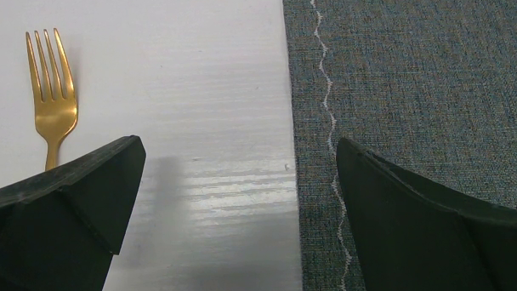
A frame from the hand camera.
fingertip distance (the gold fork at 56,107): 0.112 meters
